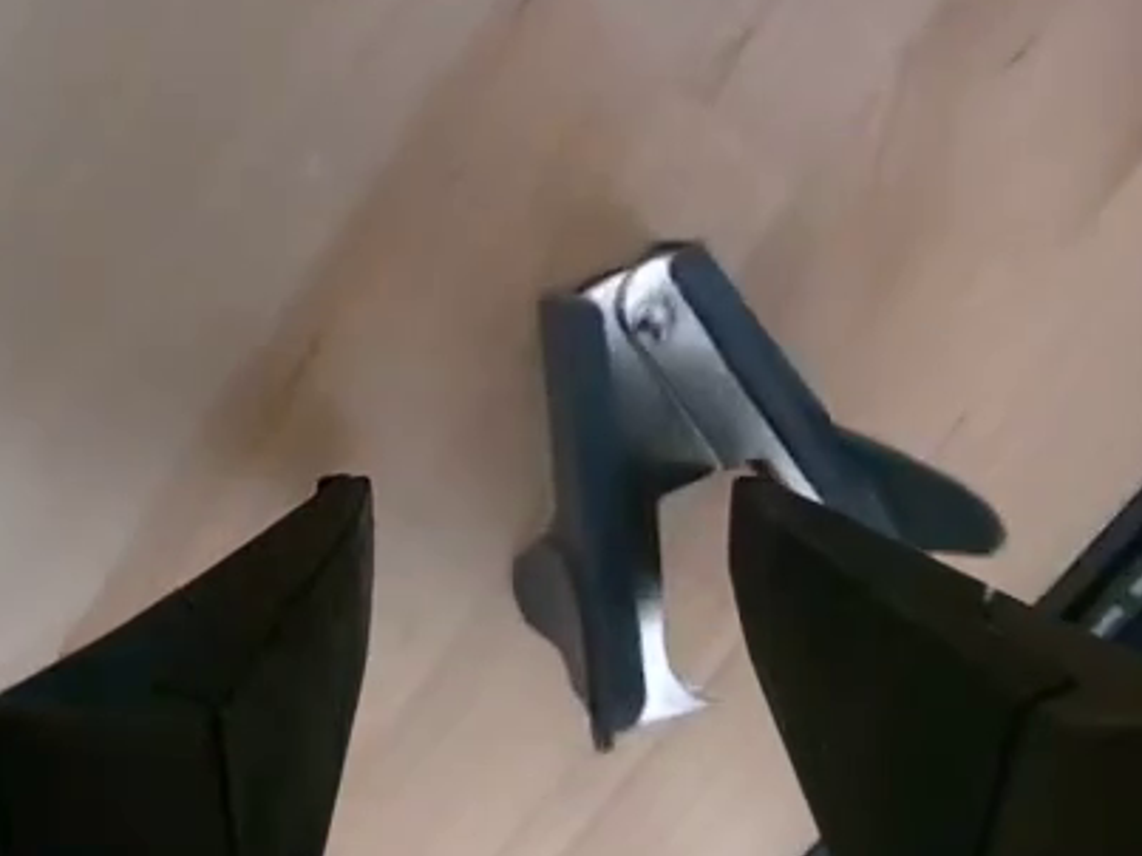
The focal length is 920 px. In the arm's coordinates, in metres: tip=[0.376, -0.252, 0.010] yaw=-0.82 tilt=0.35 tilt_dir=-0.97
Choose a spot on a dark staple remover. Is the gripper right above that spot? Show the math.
Dark staple remover: pixel (653, 486)
Going straight down, the gripper lands at: (529, 489)
Error right in the image ≈ 0.012 m
Error up in the image ≈ 0.003 m
Image right, in the arm's axes = (cos(yaw), sin(yaw)) = (cos(-0.82), sin(-0.82)) = (0.682, -0.731)
Image up, in the arm's axes = (-sin(yaw), cos(yaw)) = (0.731, 0.682)
Move = error right * image right + error up * image up = 0.012 * (0.682, -0.731) + 0.003 * (0.731, 0.682) = (0.010, -0.007) m
Goal = tip + move = (0.376, -0.252) + (0.010, -0.007) = (0.386, -0.259) m
Length of the move = sqrt(0.010^2 + (-0.007)^2) = 0.012 m
Lined up (within 0.02 m)? 0.012 < 0.02, so yes
